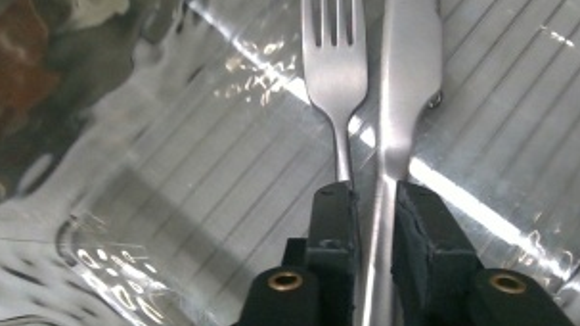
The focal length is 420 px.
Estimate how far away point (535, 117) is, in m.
0.15
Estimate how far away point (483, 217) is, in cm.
14.8
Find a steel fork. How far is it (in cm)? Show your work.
Position in the image: (337, 60)
Edges: (303, 69), (366, 66)
Span in pixels = √((366 - 303)² + (69 - 66)²) = 63 px
Physical span ≈ 2.4 cm
Depth = focal length · physical span / span in pixels = 420 · 2.4 / 63 = 16.0 cm
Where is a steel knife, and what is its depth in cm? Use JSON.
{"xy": [408, 52], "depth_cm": 15.1}
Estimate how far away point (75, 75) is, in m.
0.16
